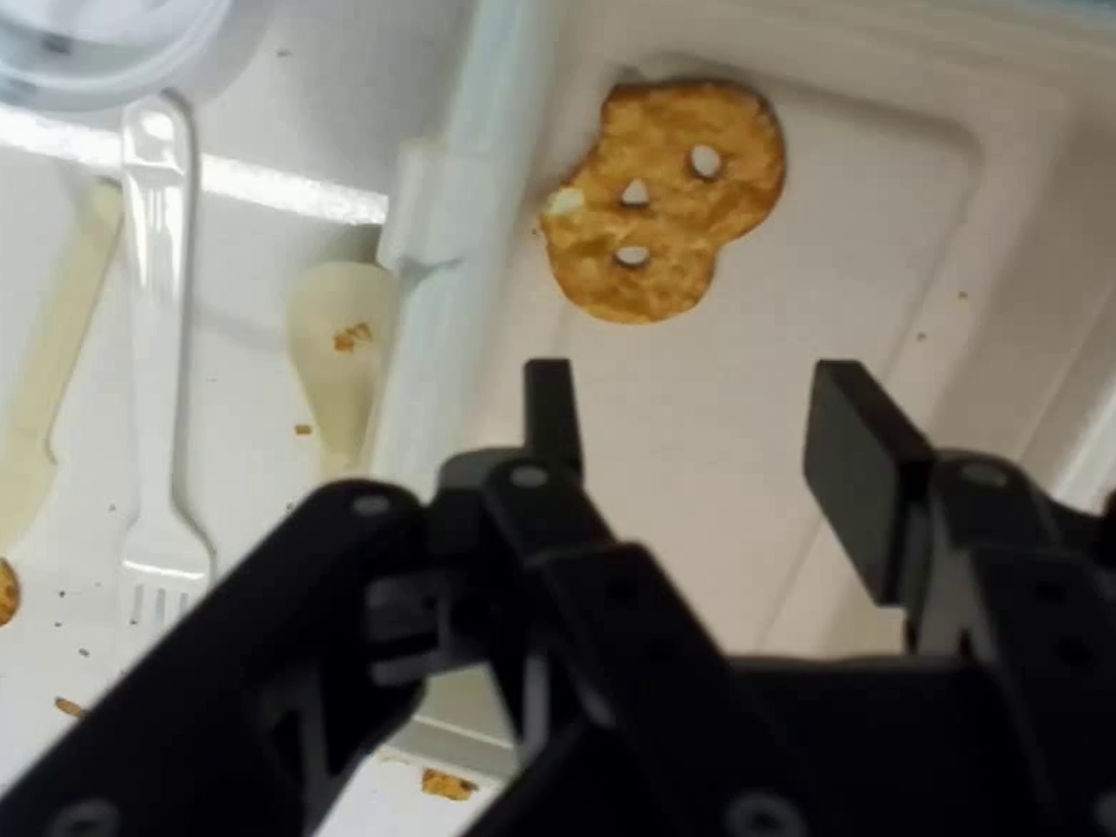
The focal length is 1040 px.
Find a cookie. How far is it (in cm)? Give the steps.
Pixel: (674, 206)
Edge pixels: (592, 318), (731, 81)
Span in the image = sqrt((731 - 592)^2 + (318 - 81)^2) = 275 px
Real span ≈ 6.2 cm
Distance from the camera = focal length * real span / span in the image = 1040 * 6.2 / 275 = 23.4 cm
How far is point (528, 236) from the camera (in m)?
0.243
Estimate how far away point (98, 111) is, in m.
0.233
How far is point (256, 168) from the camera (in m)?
0.246
